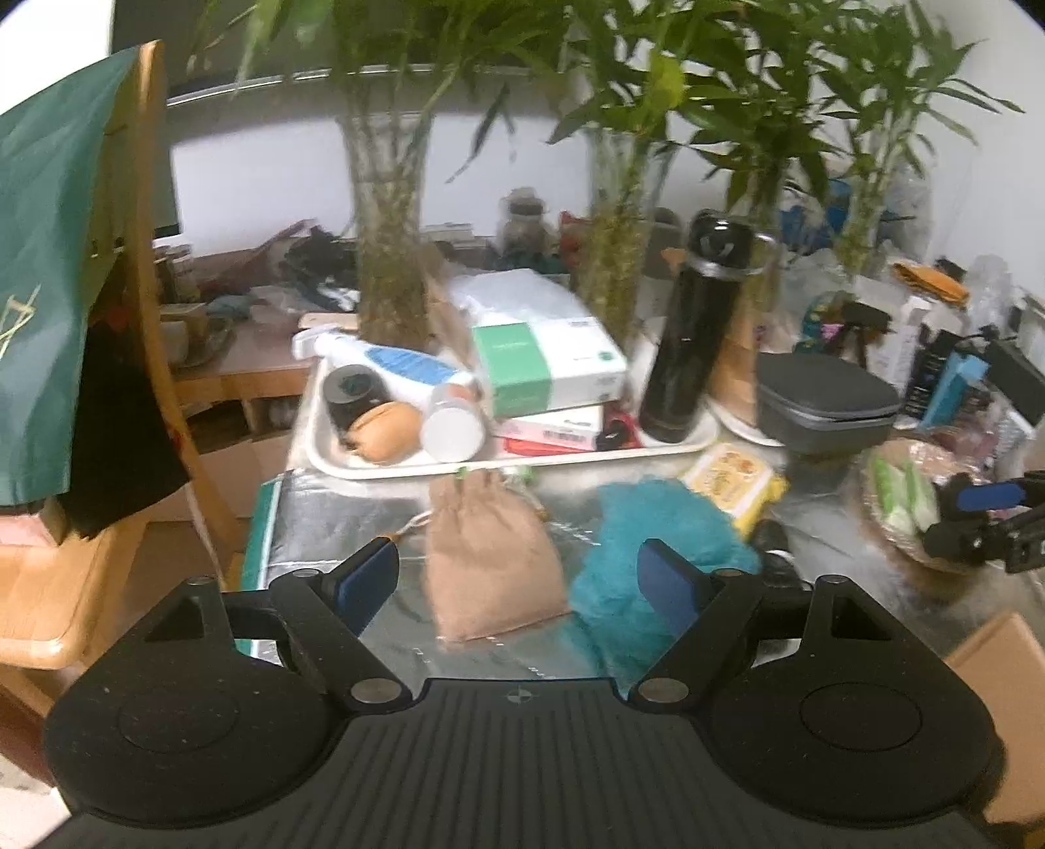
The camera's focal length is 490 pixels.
width of the tan drawstring pouch @ [491, 561] less than 200 millimetres? Answer in JSON.
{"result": true}
right or left: where does the cardboard box @ [563, 364] have to go to get to the white tray @ [324, 449]? Answer in JSON.
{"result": "left"}
Which way must the white tray @ [324, 449] move to reach the tan drawstring pouch @ [491, 561], left or right? Answer in JSON.
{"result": "right"}
